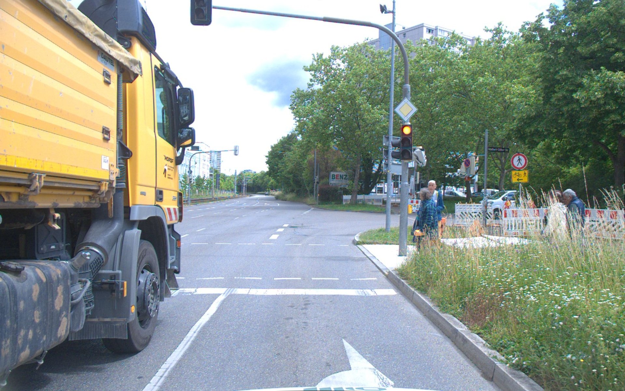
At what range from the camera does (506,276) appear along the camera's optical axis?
20.6ft

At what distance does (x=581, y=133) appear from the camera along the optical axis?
755 inches

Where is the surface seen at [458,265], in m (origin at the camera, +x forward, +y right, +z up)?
(7.10, 1.90, -0.94)

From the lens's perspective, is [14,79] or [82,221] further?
[82,221]

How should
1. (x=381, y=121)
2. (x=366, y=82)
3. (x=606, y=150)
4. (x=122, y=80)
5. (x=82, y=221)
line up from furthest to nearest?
(x=366, y=82) → (x=381, y=121) → (x=606, y=150) → (x=82, y=221) → (x=122, y=80)

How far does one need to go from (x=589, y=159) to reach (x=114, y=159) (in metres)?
22.0

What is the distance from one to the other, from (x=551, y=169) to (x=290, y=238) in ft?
42.6

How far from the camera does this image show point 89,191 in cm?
364

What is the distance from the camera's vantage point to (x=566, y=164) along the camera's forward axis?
938 inches

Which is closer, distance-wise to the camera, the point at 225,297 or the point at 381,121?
the point at 225,297

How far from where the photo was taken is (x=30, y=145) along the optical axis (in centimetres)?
269

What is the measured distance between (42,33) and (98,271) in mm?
1998

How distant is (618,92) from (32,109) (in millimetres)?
18548

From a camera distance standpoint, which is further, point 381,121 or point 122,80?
point 381,121

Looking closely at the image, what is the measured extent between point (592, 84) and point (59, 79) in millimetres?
18200

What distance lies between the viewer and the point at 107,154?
3783mm

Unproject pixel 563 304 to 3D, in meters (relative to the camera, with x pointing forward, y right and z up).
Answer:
(4.26, 1.99, -0.87)

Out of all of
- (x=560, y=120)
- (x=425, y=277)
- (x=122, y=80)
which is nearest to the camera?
(x=122, y=80)

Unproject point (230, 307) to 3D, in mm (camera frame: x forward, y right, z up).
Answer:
(7167, -1186, -1496)

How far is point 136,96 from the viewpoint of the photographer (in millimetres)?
4761

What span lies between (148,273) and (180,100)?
2024 mm

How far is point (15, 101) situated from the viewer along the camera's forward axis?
259 centimetres

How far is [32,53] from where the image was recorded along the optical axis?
279 centimetres
